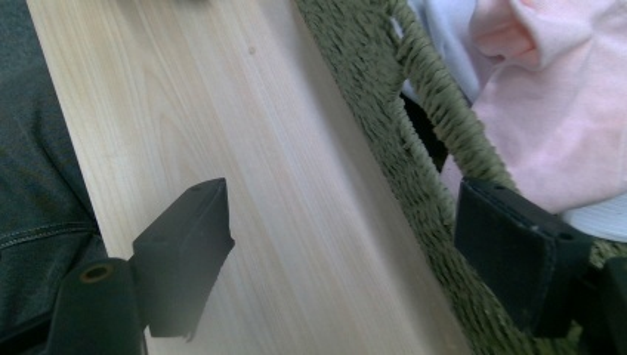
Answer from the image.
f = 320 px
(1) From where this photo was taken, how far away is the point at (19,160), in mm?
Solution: 312
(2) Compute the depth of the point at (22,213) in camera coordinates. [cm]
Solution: 30.6
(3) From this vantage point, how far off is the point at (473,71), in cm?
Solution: 18.6
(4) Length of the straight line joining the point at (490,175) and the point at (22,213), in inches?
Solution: 15.5
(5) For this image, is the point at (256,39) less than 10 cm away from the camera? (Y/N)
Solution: N
